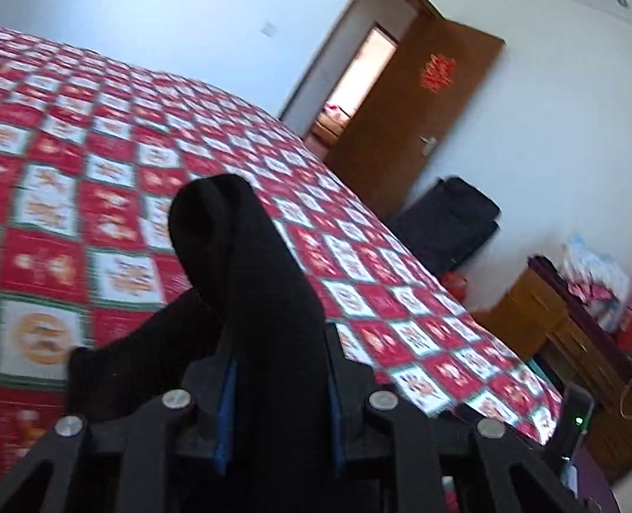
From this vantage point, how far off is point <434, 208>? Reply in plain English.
It's about 2.44 m away.

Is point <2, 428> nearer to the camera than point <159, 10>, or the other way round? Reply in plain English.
That's point <2, 428>.

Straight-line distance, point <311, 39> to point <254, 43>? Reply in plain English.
Best guess: 0.45 m.

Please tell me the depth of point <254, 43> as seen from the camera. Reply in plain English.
Depth: 2.12 m.

